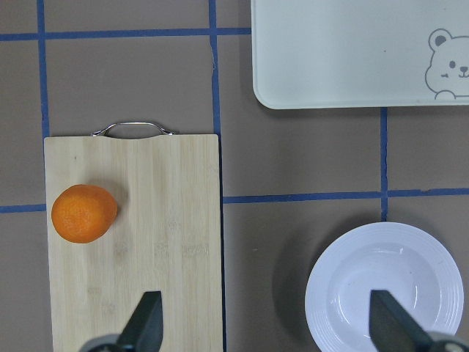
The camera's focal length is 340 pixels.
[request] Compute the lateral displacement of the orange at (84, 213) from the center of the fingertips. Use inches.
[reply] left: 7.8 inches
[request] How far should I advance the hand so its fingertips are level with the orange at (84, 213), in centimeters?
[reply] ~24.9 centimeters
